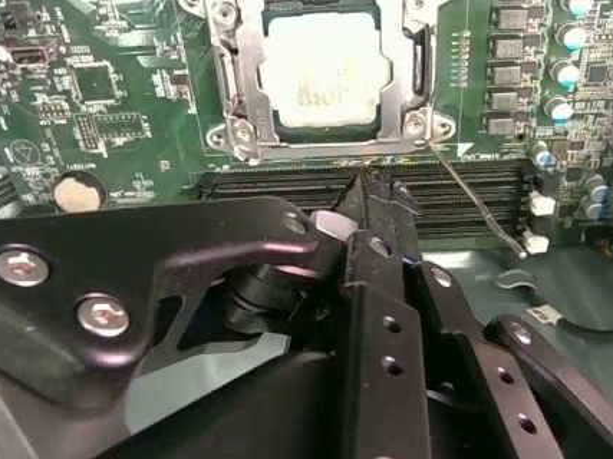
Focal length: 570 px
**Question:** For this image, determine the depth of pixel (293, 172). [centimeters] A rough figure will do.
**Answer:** 25 centimeters

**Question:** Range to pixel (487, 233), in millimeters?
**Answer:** 257 millimeters

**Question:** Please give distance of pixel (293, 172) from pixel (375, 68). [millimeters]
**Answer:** 58 millimeters

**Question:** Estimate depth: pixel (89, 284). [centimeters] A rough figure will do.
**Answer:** 7 centimeters

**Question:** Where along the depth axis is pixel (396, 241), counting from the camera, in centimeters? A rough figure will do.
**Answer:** 13 centimeters

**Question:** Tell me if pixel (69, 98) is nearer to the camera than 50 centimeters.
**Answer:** Yes

